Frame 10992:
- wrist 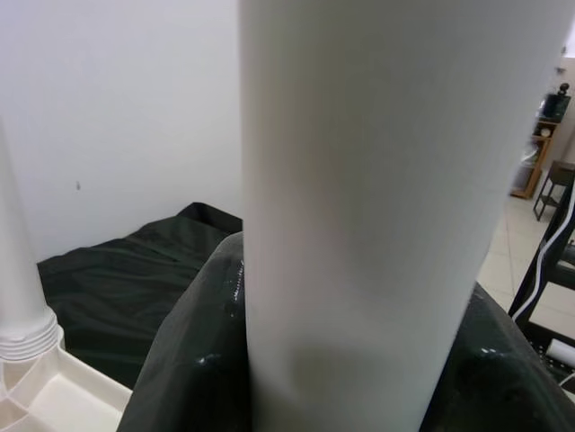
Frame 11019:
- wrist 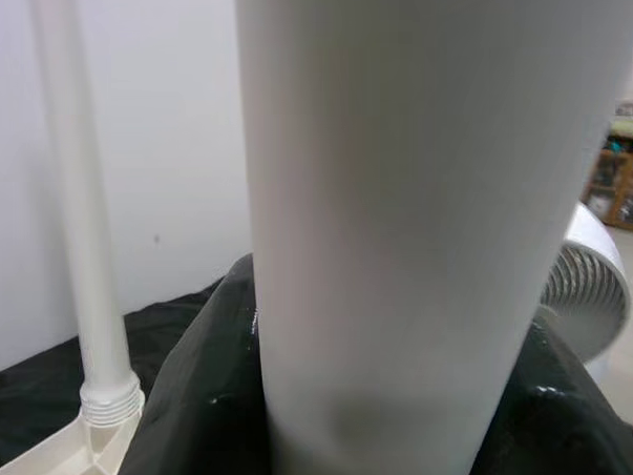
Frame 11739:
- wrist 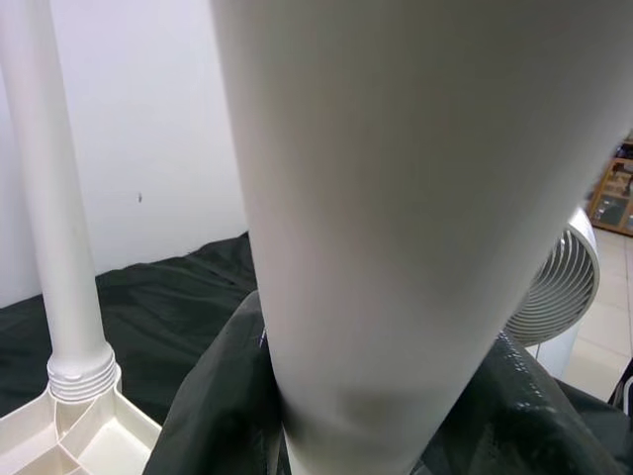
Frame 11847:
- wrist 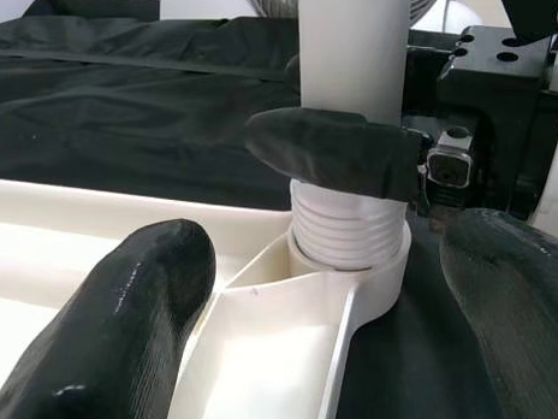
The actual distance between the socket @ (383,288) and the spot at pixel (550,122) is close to 4 in.
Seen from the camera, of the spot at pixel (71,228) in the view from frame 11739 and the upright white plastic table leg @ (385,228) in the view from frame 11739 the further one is the spot at pixel (71,228) in the view from frame 11739.
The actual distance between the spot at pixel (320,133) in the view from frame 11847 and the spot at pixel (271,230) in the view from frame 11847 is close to 4 in.
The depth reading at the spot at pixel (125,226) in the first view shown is 24 in.
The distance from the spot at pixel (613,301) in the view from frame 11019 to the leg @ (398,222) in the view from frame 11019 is 24 in.
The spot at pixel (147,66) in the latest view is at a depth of 21 in.
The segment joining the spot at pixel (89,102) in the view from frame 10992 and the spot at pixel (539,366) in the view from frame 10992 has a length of 23 in.
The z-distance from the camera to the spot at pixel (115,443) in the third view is 12 in.
